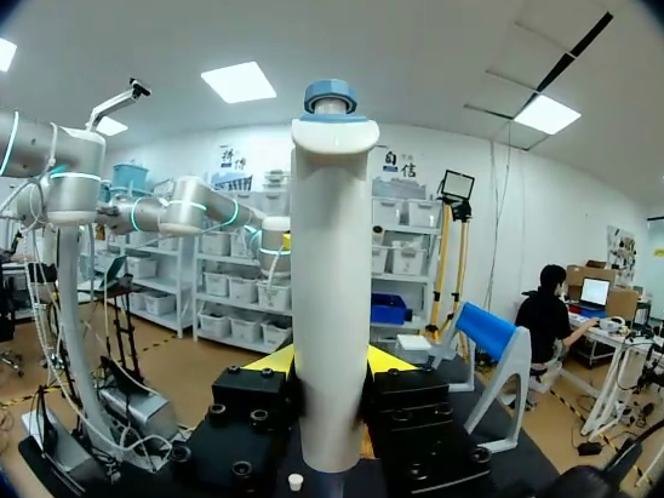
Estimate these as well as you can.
[request] Let me know the depth of point (229,112). In m, please. Round it.
[reply] 2.5 m
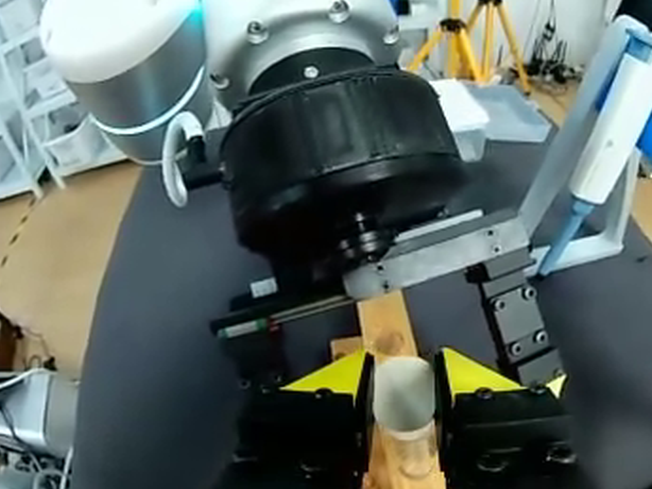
[request] Let me know the depth of the white pipette @ (611,116). In m, please. Round it.
[reply] 0.2 m
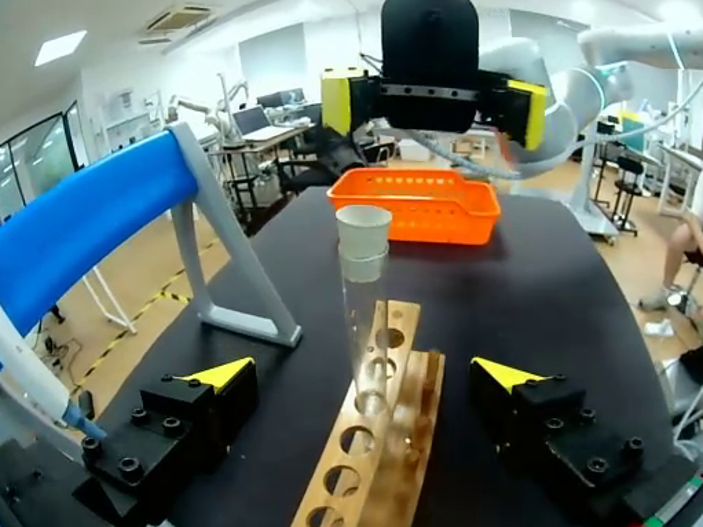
[request] Let me know the depth of point (308,211). In m, please. Round it.
[reply] 0.7 m
